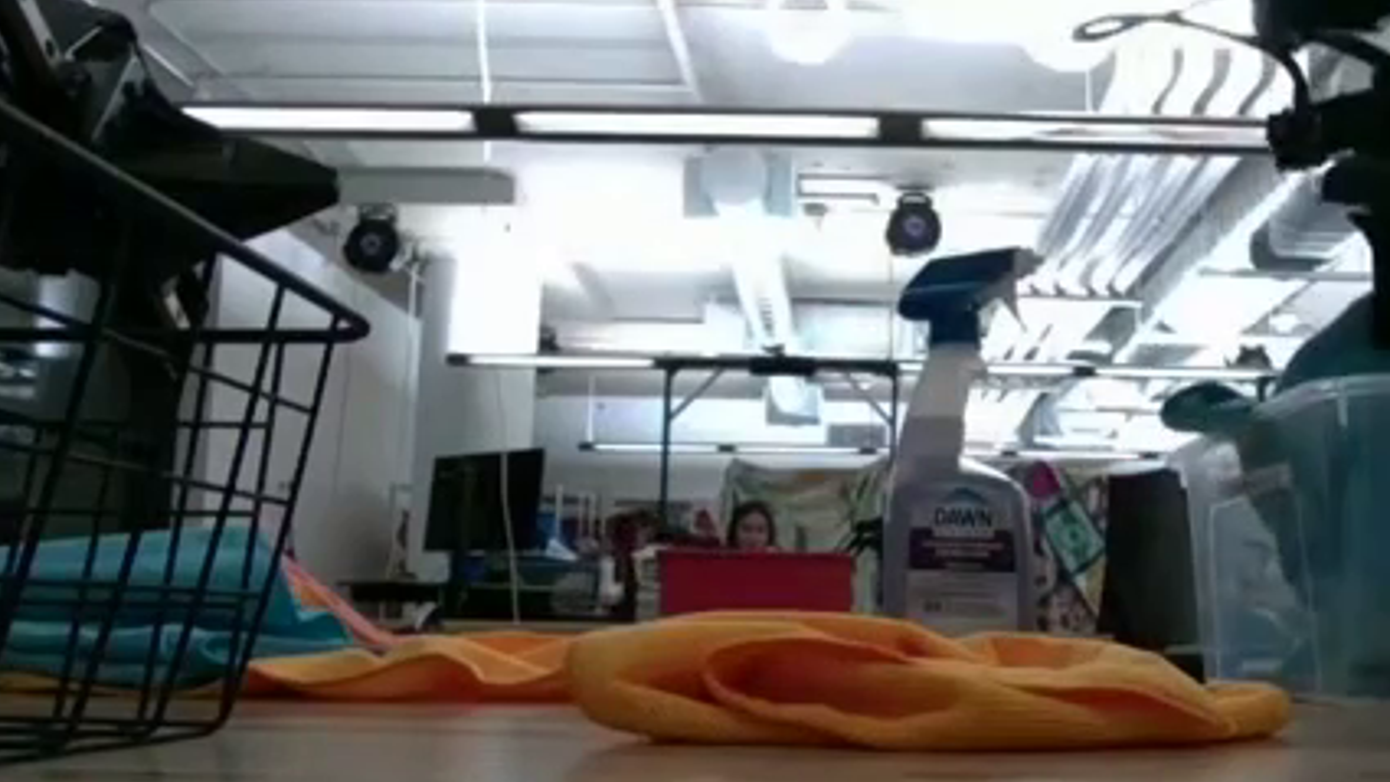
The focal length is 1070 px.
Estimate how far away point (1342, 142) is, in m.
0.559
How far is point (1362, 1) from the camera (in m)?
0.541
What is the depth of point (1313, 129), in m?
0.551
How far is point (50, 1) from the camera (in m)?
0.409
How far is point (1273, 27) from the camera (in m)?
0.580
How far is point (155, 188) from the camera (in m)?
0.375
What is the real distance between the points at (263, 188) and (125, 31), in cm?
10.8
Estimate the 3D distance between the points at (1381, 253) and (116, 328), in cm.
59.3
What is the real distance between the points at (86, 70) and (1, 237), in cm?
6.7
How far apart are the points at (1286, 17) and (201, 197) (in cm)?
52.4
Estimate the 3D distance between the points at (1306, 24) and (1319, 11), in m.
0.012
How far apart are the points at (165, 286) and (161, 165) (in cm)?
5.2
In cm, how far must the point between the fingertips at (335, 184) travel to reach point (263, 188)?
2.6
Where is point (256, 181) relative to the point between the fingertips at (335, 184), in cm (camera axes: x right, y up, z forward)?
-1.9, -0.5, -2.0
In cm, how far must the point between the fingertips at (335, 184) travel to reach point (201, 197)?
4.6
